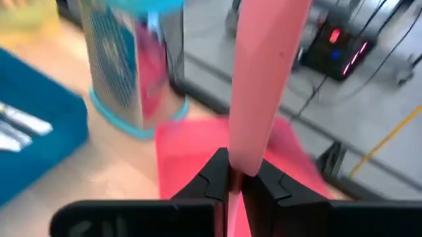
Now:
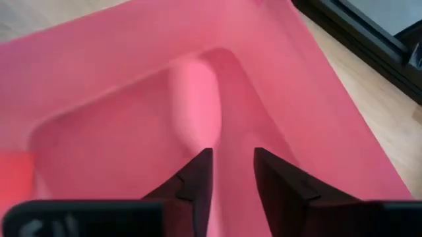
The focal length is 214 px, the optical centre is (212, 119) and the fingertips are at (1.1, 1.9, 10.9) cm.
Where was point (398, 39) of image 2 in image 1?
[320, 160]
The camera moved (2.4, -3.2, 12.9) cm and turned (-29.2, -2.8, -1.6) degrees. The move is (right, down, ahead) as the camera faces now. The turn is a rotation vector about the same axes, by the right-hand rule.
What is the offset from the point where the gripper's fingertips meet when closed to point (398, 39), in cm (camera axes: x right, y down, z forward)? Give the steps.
Same point in image 1: (320, 160)
Lens distortion: small
Without the rotation = (320, 160) rotated by (29.2, 2.8, 1.6) degrees = (338, 51)
Shift in x = 338 − 398 = -60 px
Pixels from centre = 338 − 212 = 126 px
Depth = (focal length × move right − pixels from centre × move ahead) ÷ shift = (214 × 2.4 − 126 × 12.9) ÷ (-60) = (513.6 − 1625.4) ÷ (-60) = -1111.8 ÷ (-60) = 18.5 cm
Right of the camera ≈ 16.3 cm
Down from the camera ≈ -7.0 cm
From the fingertips = (right, down, depth) − fingertips = (16.3, -7.0, 18.5) − (1.1, 1.9, 10.9) = (15.2, -8.9, 7.6) cm
Between the fingers? no
